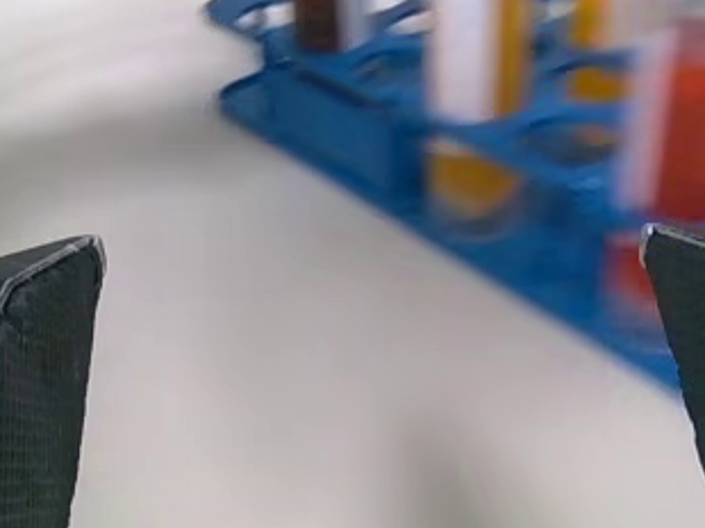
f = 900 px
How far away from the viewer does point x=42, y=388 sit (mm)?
80 mm

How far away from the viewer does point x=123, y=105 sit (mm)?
360 mm

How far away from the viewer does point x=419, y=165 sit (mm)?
286 mm

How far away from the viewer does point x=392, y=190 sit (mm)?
287 mm

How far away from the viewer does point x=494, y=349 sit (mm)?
232 mm

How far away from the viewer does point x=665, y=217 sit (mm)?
209 mm

